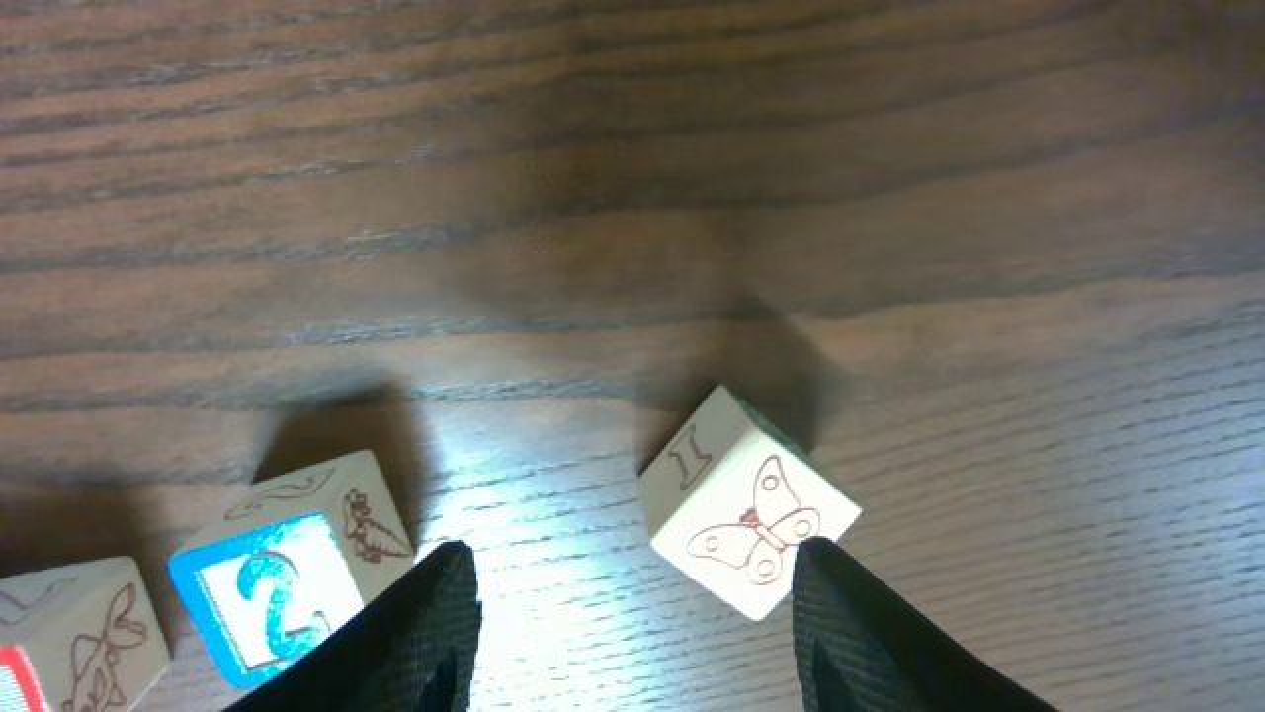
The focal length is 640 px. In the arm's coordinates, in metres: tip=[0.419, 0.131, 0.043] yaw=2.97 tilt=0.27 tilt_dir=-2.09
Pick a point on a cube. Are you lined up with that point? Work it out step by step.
Cube: at (740, 497)
Where the gripper would land: (605, 465)
Gap right in the image ≈ 0.023 m
Gap up in the image ≈ 0.004 m
Image right, in the arm's axes = (cos(yaw), sin(yaw)) = (cos(2.97), sin(2.97)) = (-0.985, 0.171)
Image up, in the arm's axes = (-sin(yaw), cos(yaw)) = (-0.171, -0.985)
Move = gap right · image right + gap up · image up = 0.023 · (-0.985, 0.171) + 0.004 · (-0.171, -0.985) = (-0.023, 0.000) m
Target = tip + move = (0.419, 0.131) + (-0.023, 0.000) = (0.396, 0.131) m
Length of the move = √((-0.023)² + 0.000²) = 0.023 m
Lined up (within 0.02 m)? 0.023 ≥ 0.02, so no
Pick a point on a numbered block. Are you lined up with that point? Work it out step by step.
Numbered block: at (301, 552)
Where the gripper would land: (605, 465)
Gap right in the image ≈ -0.057 m
Gap up in the image ≈ -0.005 m
Image right, in the arm's axes = (cos(yaw), sin(yaw)) = (cos(2.97), sin(2.97)) = (-0.985, 0.171)
Image up, in the arm's axes = (-sin(yaw), cos(yaw)) = (-0.171, -0.985)
Move = gap right · image right + gap up · image up = -0.057 · (-0.985, 0.171) + (-0.005) · (-0.171, -0.985) = (0.057, -0.005) m
Target = tip + move = (0.419, 0.131) + (0.057, -0.005) = (0.476, 0.126) m
Length of the move = √(0.057² + (-0.005)²) = 0.057 m
Lined up (within 0.02 m)? 0.057 ≥ 0.02, so no
